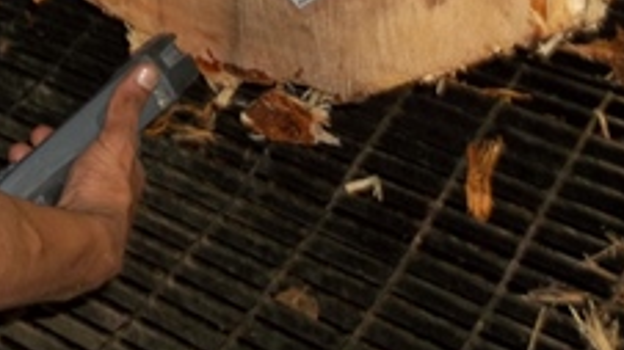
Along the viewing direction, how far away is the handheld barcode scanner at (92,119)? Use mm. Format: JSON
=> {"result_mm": 1588}
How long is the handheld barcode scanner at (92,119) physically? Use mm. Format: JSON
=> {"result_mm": 177}
